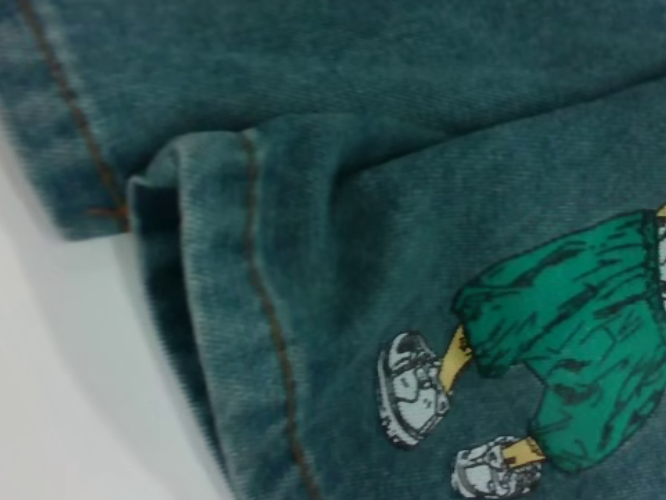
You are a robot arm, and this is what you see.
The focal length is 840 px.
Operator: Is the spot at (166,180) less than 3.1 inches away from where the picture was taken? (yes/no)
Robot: no
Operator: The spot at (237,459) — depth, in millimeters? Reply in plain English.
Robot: The camera sees the spot at (237,459) at a depth of 170 millimeters.
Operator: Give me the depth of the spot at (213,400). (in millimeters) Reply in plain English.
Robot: The spot at (213,400) has a depth from the camera of 164 millimeters.
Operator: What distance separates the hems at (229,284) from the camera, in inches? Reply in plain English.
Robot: The hems at (229,284) is at a depth of 6.4 inches.
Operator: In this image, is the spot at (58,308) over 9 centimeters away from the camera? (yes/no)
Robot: yes
